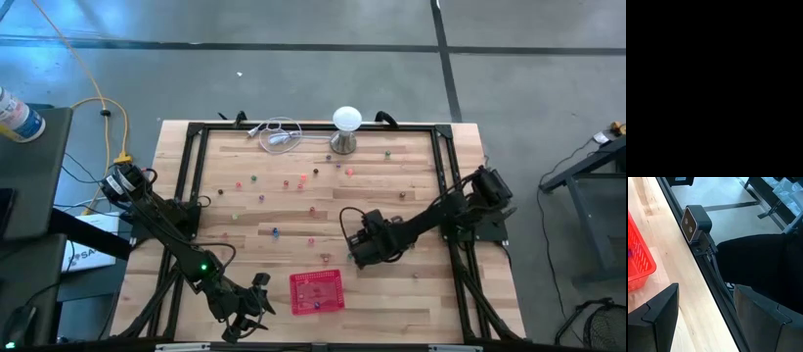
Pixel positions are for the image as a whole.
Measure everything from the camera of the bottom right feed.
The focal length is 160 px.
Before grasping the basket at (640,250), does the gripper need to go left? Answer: Yep.
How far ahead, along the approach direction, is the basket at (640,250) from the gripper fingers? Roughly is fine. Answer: 9 centimeters.
